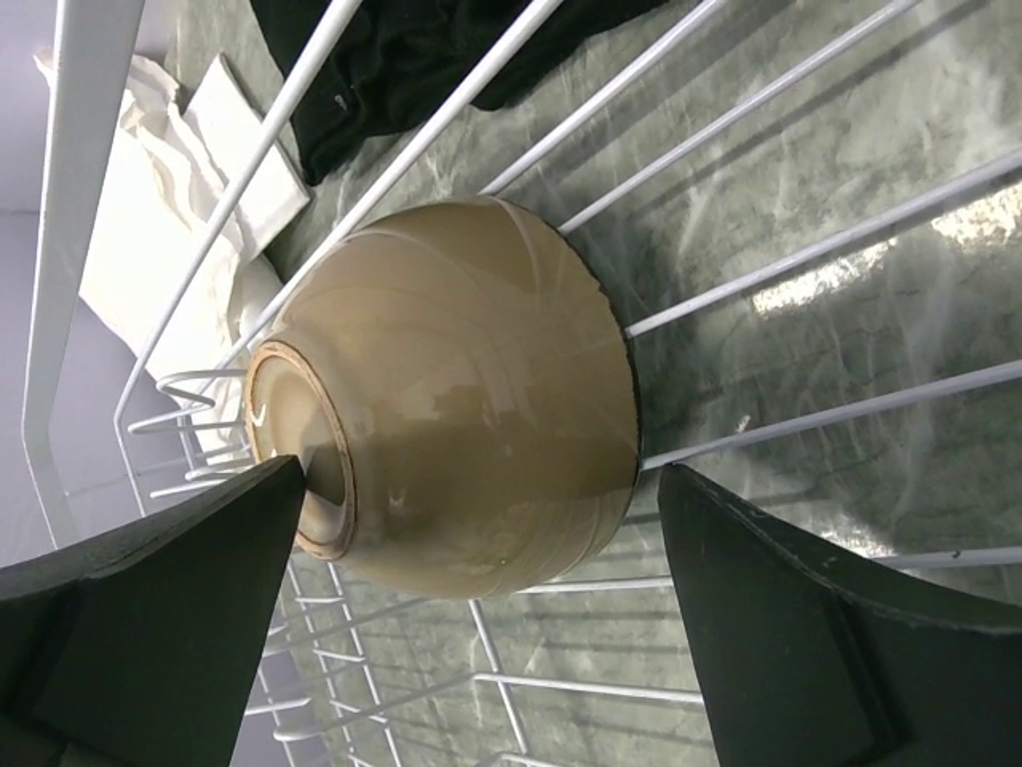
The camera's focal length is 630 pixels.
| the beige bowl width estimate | 8.0cm |
